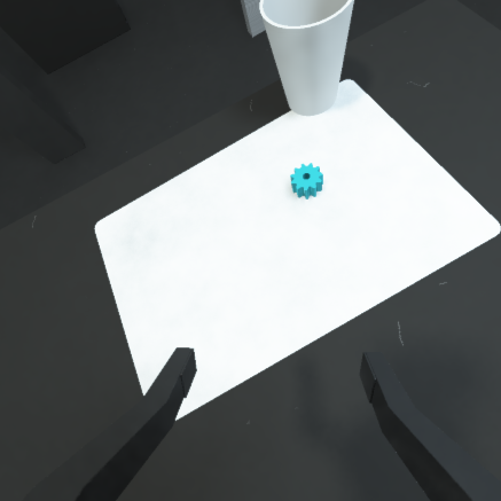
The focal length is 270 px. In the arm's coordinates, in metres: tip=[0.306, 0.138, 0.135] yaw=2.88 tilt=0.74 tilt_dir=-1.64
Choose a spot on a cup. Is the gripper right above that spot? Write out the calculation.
Cup: at (308, 46)
Where the gripper would land if lowered vertically: (305, 358)
Gap right in the image ≈ 0.015 m
Gap up in the image ≈ 0.276 m
Image right, in the arm's axes = (cos(yaw), sin(yaw)) = (cos(2.88), sin(2.88)) = (-0.966, 0.259)
Image up, in the arm's axes = (-sin(yaw), cos(yaw)) = (-0.259, -0.966)
Move = gap right × image right + gap up × image up = 0.015 × (-0.966, 0.259) + 0.276 × (-0.259, -0.966) = (-0.086, -0.263) m
Goal = tip + move = (0.306, 0.138) + (-0.086, -0.263) = (0.220, -0.125) m
Length of the move = √((-0.086)² + (-0.263)²) = 0.277 m
Lined up (within 0.02 m)? 0.277 ≥ 0.02, so no
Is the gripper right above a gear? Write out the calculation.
Gear: at (308, 185)
Where the gripper would land if lowered vertically: (305, 358)
Gap right in the image ≈ 0.008 m
Gap up in the image ≈ 0.174 m
Image right, in the arm's axes = (cos(yaw), sin(yaw)) = (cos(2.88), sin(2.88)) = (-0.966, 0.259)
Image up, in the arm's axes = (-sin(yaw), cos(yaw)) = (-0.259, -0.966)
Move = gap right × image right + gap up × image up = 0.008 × (-0.966, 0.259) + 0.174 × (-0.259, -0.966) = (-0.053, -0.166) m
Goal = tip + move = (0.306, 0.138) + (-0.053, -0.166) = (0.253, -0.028) m
Length of the move = √((-0.053)² + (-0.166)²) = 0.174 m
Lined up (within 0.02 m)? 0.174 ≥ 0.02, so no
